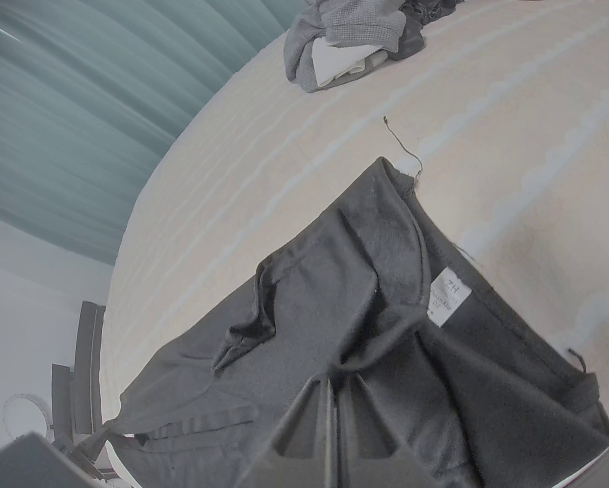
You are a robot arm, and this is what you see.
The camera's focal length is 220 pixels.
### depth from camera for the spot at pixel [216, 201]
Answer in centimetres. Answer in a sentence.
The spot at pixel [216, 201] has a depth from the camera of 32.7 cm.

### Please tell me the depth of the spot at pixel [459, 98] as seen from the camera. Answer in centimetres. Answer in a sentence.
The spot at pixel [459, 98] is at a depth of 14.1 cm.

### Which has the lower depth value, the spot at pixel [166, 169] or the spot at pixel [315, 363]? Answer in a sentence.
Out of the spot at pixel [166, 169] and the spot at pixel [315, 363], closest to the camera is the spot at pixel [315, 363].

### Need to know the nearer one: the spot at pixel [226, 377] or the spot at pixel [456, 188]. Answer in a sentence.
Between the spot at pixel [226, 377] and the spot at pixel [456, 188], the lens is nearest to the spot at pixel [456, 188].

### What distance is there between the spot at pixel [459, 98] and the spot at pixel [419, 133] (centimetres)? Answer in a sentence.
As the crow flies, the spot at pixel [459, 98] to the spot at pixel [419, 133] is 5.5 cm.

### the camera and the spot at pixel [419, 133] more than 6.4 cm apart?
Yes.

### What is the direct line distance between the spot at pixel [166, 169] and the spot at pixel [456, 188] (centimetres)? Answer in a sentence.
The distance from the spot at pixel [166, 169] to the spot at pixel [456, 188] is 103.0 cm.

